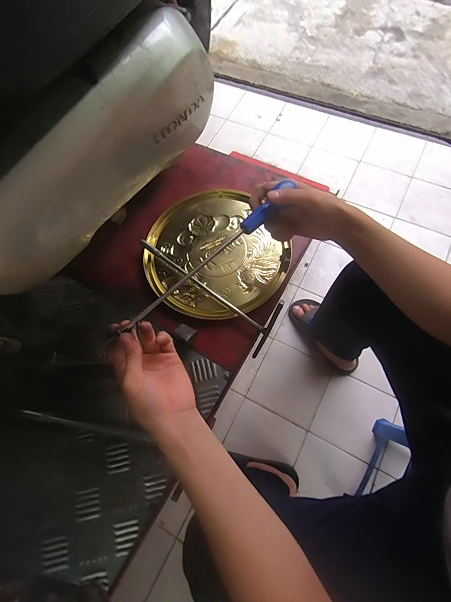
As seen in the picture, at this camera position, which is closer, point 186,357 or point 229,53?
point 186,357

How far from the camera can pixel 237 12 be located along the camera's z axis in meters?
1.55

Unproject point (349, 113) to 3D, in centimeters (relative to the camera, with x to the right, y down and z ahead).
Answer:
(51.4, -77.9, 126.0)

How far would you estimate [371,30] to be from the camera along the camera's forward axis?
4.755 feet

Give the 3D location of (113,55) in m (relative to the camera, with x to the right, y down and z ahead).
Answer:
(-0.093, -0.204, 0.253)

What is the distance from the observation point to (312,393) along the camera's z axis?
0.88 meters

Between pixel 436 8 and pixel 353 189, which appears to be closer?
pixel 353 189

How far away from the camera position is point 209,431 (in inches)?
13.84

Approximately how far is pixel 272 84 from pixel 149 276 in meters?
1.30

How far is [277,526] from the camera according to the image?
334 millimetres

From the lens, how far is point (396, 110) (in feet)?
4.18

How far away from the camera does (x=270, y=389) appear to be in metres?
0.89

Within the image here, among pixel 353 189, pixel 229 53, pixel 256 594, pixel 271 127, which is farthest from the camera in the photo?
pixel 229 53

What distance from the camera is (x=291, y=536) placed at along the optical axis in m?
0.33

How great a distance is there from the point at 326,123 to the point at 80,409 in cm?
131.0

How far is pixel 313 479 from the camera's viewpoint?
2.594 feet

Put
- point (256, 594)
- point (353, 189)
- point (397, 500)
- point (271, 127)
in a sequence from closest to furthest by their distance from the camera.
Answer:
point (256, 594), point (397, 500), point (353, 189), point (271, 127)

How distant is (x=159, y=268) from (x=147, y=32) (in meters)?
0.34

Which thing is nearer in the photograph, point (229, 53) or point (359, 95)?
point (359, 95)

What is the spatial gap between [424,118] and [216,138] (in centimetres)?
83.7

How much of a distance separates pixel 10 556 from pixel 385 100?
1778 millimetres

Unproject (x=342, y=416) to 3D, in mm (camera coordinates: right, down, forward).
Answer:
(326, 322, 845)

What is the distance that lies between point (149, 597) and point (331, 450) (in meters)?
0.57
